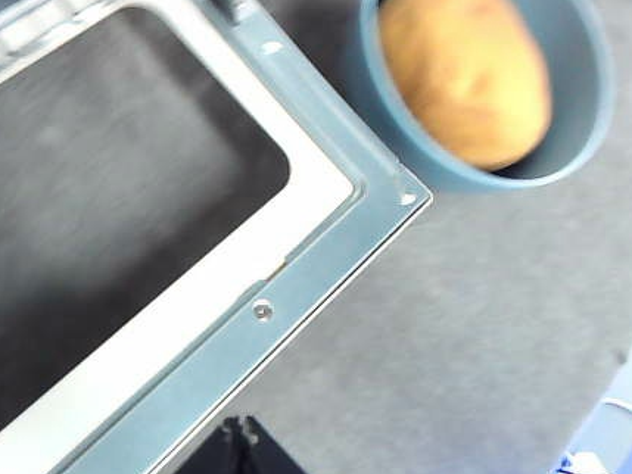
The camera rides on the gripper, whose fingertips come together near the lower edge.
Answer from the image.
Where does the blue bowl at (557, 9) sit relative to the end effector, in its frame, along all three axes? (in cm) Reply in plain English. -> 14.4 centimeters to the right, 9.0 centimeters up and 23.0 centimeters forward, relative to the hand.
